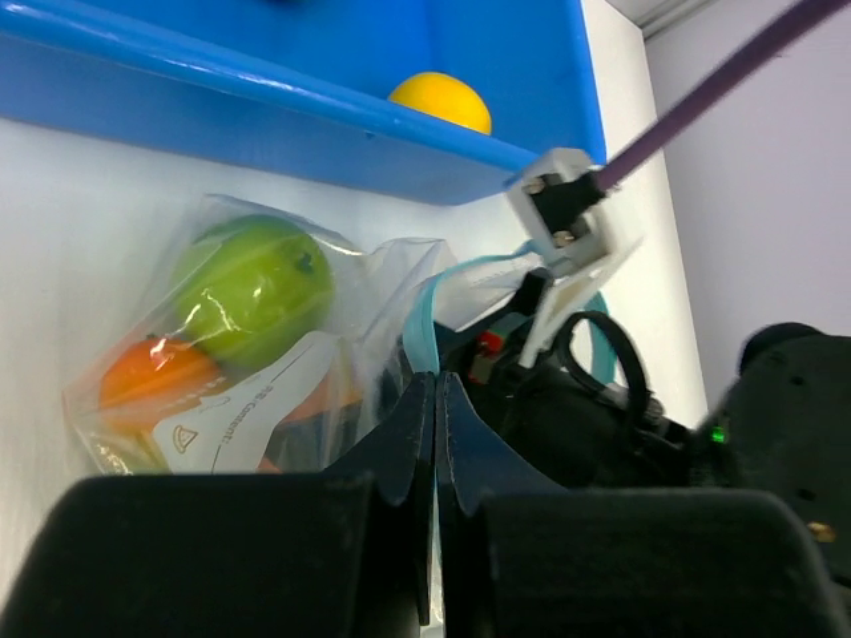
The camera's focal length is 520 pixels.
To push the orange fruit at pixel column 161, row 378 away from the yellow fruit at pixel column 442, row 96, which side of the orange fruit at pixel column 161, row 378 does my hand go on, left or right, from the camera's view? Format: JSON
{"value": "right"}
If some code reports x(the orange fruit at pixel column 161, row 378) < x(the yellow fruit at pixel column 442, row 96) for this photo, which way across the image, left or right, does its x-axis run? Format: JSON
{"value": "right"}
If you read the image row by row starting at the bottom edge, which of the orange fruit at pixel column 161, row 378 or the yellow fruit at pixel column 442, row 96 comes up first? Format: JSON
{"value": "the orange fruit"}
